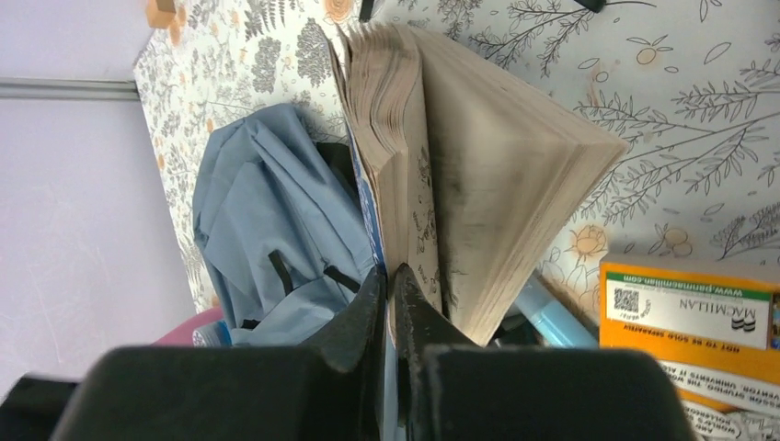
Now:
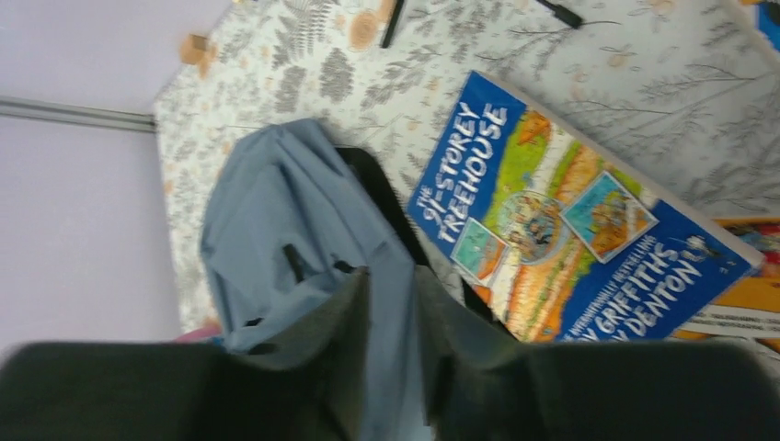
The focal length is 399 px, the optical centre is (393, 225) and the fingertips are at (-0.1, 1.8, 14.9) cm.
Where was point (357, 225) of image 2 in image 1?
[346, 235]
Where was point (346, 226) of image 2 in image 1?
[335, 233]
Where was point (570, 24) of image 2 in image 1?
[589, 6]
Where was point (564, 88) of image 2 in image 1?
[577, 88]
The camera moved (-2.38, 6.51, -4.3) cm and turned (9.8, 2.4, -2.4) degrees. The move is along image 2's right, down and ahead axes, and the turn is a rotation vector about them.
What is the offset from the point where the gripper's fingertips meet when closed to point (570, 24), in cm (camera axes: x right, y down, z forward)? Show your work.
In image 1: (589, 6)
Lens distortion: small
With the camera's turn undone = (589, 6) rotated by (-9.8, -2.4, 2.4) degrees = (562, 98)
Disparity in y = 98 - 24 = 74 px
Pixels from centre = 98 - 225 = -127 px
Depth = (focal length × move down - pixels from centre × move ahead) / disparity = (399 × 6.51 - (-127) × (-4.3)) / 74 = (2597.49 - 546.1) / 74 = 2051.39 / 74 = 27.7 cm
Right of the camera ≈ 12.4 cm
Down from the camera ≈ -14.1 cm
Offset = (right, down, depth) - fingertips = (12.4, -14.1, 27.7) - (-0.1, 1.8, 14.9) = (12.5, -15.9, 12.8) cm
Would the fingertips close on that exact spot? no
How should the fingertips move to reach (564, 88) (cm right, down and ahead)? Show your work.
In image 1: (577, 88)
Lens distortion: small
With the camera's turn undone = (577, 88) rotated by (-9.8, -2.4, 2.4) degrees = (554, 169)
Disparity in y = 169 - 88 = 81 px
Pixels from centre = 169 - 225 = -56 px
Depth = (focal length × move down - pixels from centre × move ahead) / disparity = (399 × 6.51 - (-56) × (-4.3)) / 81 = (2597.49 - 240.8) / 81 = 2356.69 / 81 = 29.1 cm
Right of the camera = (x - centre x) × depth / focal length = (564 - 393) × 29.1 / 399 = 12.5 cm
Down from the camera = (y - centre y) × depth / focal length = (88 - 225) × 29.1 / 399 = -10.0 cm
Offset = (right, down, depth) - fingertips = (12.5, -10.0, 29.1) - (-0.1, 1.8, 14.9) = (12.6, -11.8, 14.2) cm
Would the fingertips close on that exact spot? no
